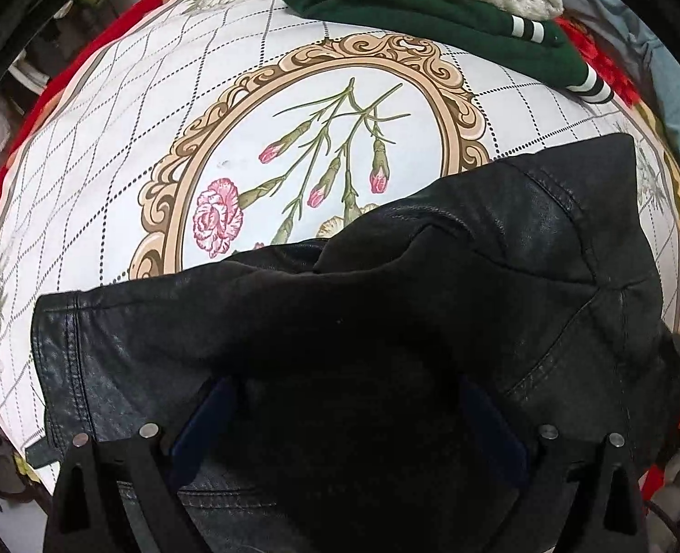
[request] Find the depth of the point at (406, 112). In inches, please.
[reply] 8.1
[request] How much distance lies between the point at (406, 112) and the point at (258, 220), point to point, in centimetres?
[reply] 15.6
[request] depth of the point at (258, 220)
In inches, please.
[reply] 7.4
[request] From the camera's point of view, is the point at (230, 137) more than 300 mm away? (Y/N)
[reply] N
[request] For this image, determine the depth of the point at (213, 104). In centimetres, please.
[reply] 20.7
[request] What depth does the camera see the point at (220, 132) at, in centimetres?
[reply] 20.1
